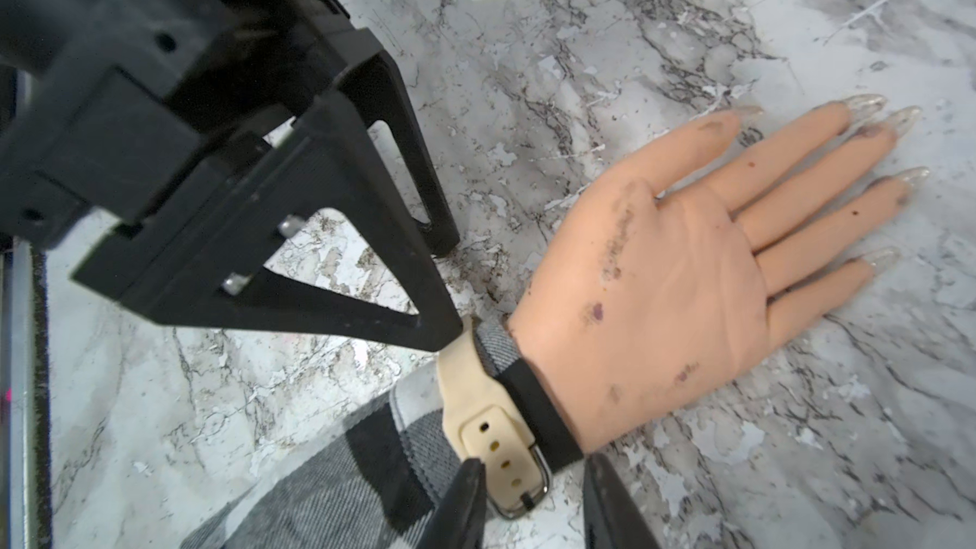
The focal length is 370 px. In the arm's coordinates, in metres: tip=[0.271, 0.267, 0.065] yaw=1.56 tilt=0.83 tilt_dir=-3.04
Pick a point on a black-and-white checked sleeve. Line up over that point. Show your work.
Black-and-white checked sleeve: at (316, 513)
Going straight down, the gripper lands at: (531, 474)
Error right in the image ≈ -0.060 m
Error up in the image ≈ -0.010 m
Image right, in the arm's axes = (cos(yaw), sin(yaw)) = (cos(1.56), sin(1.56)) = (0.011, 1.000)
Image up, in the arm's axes = (-sin(yaw), cos(yaw)) = (-1.000, 0.011)
Move = error right · image right + error up · image up = -0.060 · (0.011, 1.000) + (-0.010) · (-1.000, 0.011) = (0.009, -0.060) m
Target = tip + move = (0.271, 0.267) + (0.009, -0.060) = (0.280, 0.207) m
Length of the move = √(0.009² + (-0.060)²) = 0.061 m
Lined up before moving (within 0.02 m)? 0.061 ≥ 0.02, so no
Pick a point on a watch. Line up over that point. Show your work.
Watch: at (467, 392)
Going straight down, the gripper lands at: (531, 474)
Error right in the image ≈ -0.018 m
Error up in the image ≈ 0.021 m
Image right, in the arm's axes = (cos(yaw), sin(yaw)) = (cos(1.56), sin(1.56)) = (0.011, 1.000)
Image up, in the arm's axes = (-sin(yaw), cos(yaw)) = (-1.000, 0.011)
Move = error right · image right + error up · image up = -0.018 · (0.011, 1.000) + 0.021 · (-1.000, 0.011) = (-0.021, -0.018) m
Target = tip + move = (0.271, 0.267) + (-0.021, -0.018) = (0.250, 0.249) m
Length of the move = √((-0.021)² + (-0.018)²) = 0.028 m
Lined up before moving (within 0.02 m)? 0.028 ≥ 0.02, so no
